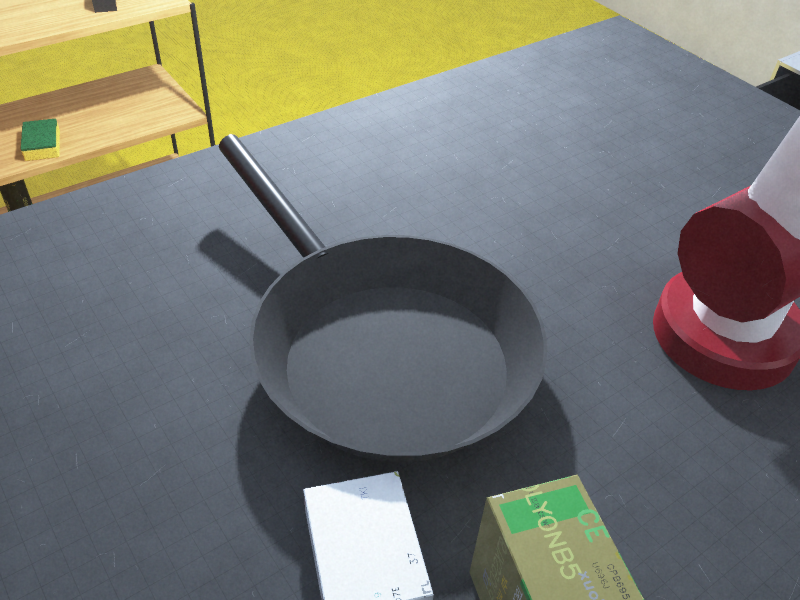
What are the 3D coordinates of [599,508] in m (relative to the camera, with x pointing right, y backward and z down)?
(0.147, -0.575, 0.154)

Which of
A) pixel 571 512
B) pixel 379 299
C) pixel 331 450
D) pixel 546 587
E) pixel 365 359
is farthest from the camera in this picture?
pixel 379 299

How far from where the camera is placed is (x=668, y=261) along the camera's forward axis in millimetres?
775

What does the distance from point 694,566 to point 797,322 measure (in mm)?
250

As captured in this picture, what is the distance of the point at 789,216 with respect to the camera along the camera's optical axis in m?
0.559

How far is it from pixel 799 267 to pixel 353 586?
0.388 meters

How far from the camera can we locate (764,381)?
2.132 feet

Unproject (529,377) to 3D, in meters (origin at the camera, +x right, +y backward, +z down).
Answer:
(0.103, -0.617, 0.061)

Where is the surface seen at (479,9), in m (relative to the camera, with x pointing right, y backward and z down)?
(0.331, -3.243, -1.210)

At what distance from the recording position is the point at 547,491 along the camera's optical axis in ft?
1.542

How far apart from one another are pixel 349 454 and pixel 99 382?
21.7 centimetres

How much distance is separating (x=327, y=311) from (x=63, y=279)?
24.9 cm

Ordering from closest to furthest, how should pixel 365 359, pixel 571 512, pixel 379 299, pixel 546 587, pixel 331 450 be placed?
1. pixel 546 587
2. pixel 571 512
3. pixel 331 450
4. pixel 365 359
5. pixel 379 299

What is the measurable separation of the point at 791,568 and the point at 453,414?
0.263 m

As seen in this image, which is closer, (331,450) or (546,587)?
(546,587)

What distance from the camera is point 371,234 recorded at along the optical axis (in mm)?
785

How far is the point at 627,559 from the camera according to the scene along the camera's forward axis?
1.795 ft

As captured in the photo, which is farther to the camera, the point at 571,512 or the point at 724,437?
the point at 724,437

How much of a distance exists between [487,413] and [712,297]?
0.668ft

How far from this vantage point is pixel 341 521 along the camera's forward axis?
1.724ft

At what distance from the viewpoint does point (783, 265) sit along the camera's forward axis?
1.837 feet

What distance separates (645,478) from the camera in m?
0.595

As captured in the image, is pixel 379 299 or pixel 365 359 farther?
pixel 379 299
